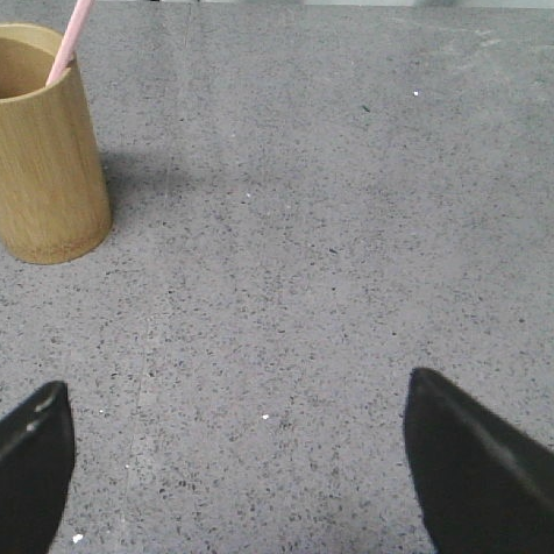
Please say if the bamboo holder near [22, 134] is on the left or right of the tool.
left
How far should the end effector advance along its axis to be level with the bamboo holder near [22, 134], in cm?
~21.1 cm
